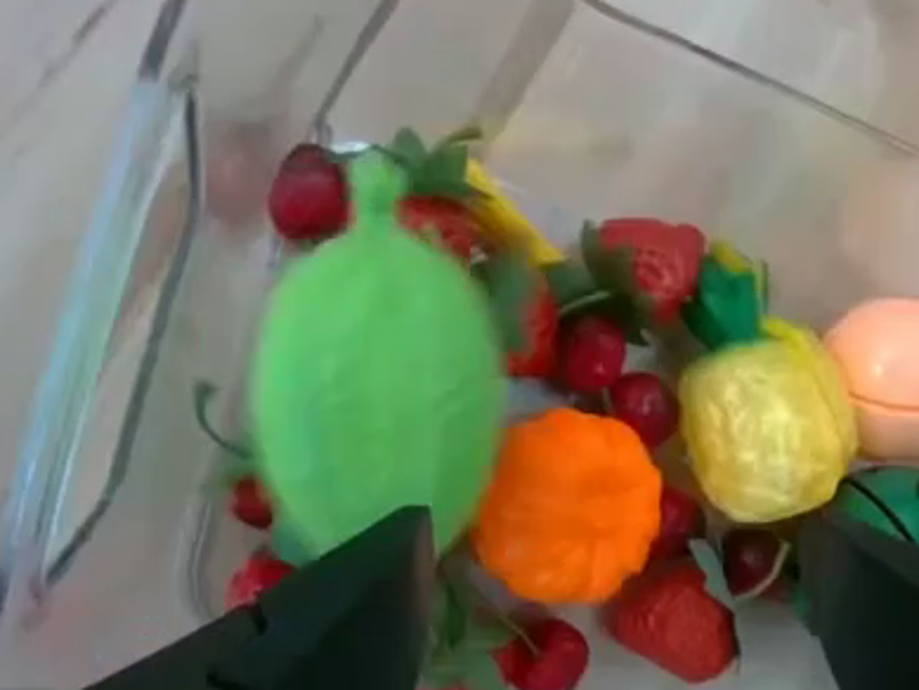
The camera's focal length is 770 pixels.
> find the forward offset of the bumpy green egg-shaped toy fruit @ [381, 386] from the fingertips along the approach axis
3.5 centimeters.
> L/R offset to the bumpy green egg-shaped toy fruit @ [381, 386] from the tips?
Left by 4.1 centimeters.
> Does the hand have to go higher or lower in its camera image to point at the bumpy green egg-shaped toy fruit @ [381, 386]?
Up.
